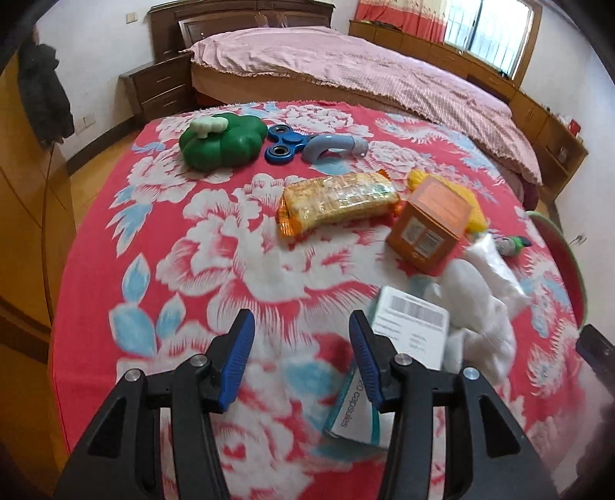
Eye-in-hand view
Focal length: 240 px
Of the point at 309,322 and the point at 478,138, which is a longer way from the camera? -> the point at 478,138
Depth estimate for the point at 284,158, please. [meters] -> about 0.213 m
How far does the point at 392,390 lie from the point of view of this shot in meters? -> about 0.067 m
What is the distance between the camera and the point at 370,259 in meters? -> about 0.165 m
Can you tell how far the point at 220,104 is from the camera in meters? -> about 1.150 m
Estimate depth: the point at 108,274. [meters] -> about 0.139 m
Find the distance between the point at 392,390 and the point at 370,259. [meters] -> about 0.108 m
